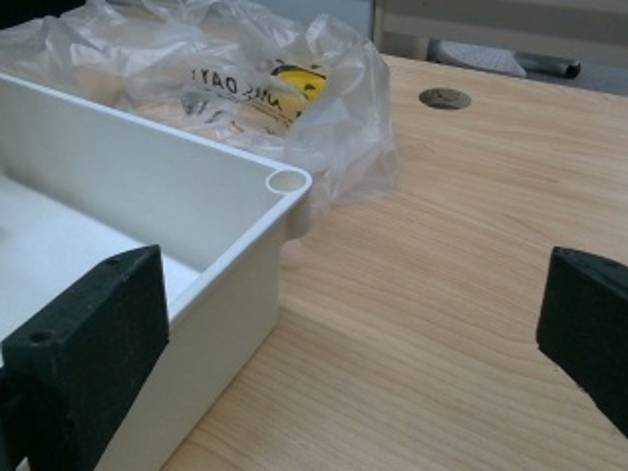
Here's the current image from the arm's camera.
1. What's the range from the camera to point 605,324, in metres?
Approximately 0.068 m.
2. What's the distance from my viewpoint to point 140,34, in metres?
Around 0.381 m.
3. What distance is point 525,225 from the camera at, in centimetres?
Around 27.8 cm.
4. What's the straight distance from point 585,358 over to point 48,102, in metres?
Best guess: 0.289 m.
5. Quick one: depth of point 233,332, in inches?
It's about 7.0 in away.
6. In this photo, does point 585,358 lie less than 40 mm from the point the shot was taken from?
no
